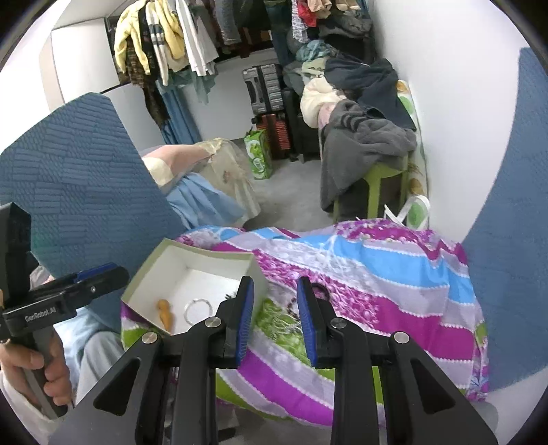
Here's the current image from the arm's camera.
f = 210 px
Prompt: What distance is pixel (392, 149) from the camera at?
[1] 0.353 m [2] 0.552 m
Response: [2]

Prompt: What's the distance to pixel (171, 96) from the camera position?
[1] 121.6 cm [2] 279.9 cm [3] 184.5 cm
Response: [3]

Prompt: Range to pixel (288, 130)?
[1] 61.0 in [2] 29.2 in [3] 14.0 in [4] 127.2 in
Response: [1]

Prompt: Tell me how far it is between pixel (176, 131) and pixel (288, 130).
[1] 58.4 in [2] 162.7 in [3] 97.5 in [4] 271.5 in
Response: [1]

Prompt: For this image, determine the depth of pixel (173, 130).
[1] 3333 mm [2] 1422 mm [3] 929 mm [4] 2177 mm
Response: [4]

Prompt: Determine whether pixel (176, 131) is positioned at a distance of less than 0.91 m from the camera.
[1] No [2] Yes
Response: [1]

